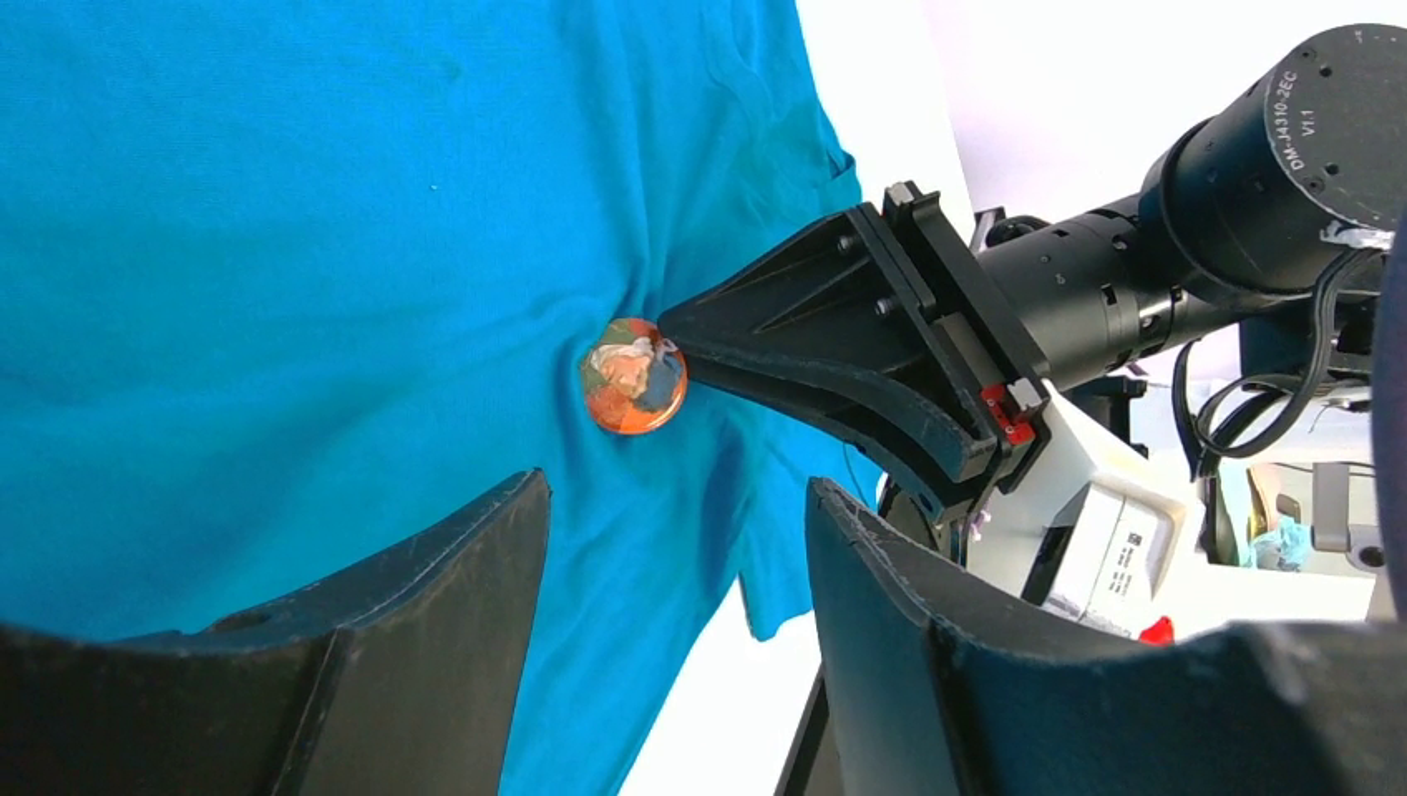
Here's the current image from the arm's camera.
The photo shows the garment near column 349, row 199, relative to the round orange pin, on the left.
The way the round orange pin must go, vertically in the frame, to land at the garment near column 349, row 199 is up.
